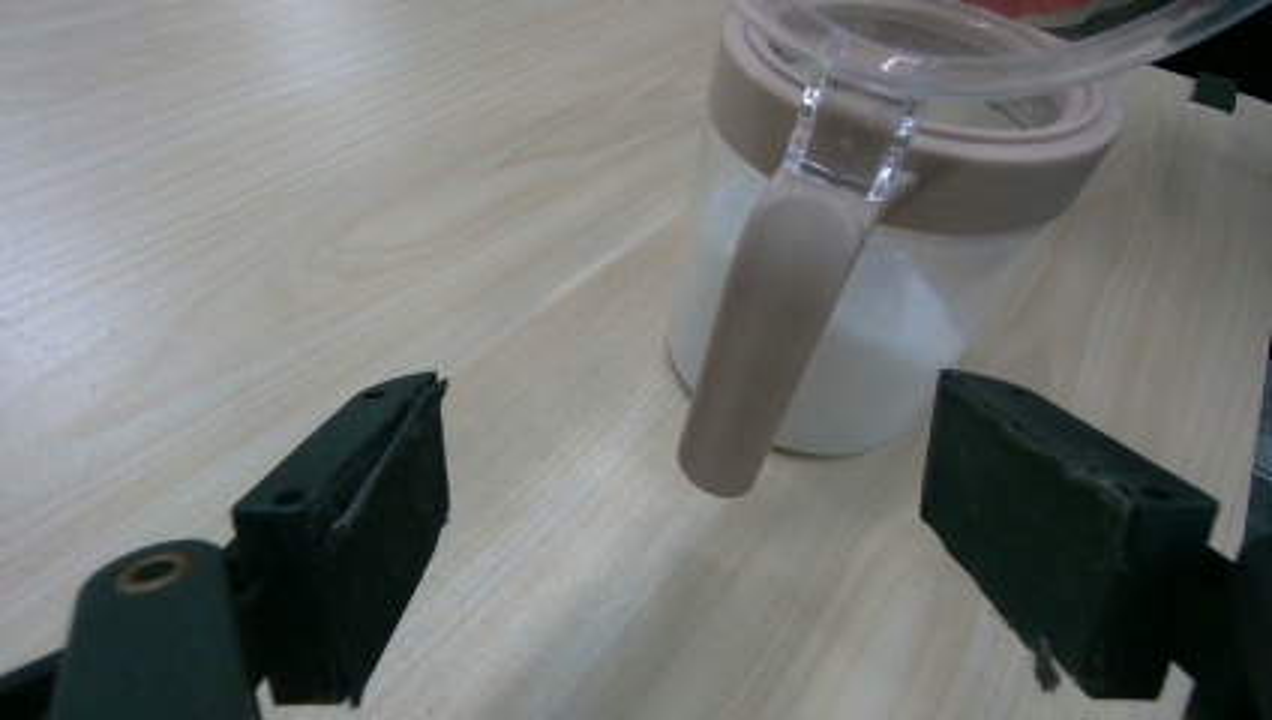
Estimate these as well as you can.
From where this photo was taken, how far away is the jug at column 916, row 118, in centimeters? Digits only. 9.6
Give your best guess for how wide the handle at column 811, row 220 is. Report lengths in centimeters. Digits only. 1.7
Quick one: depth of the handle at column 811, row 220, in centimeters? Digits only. 9.7
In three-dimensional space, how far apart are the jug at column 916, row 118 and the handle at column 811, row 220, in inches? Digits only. 0.8
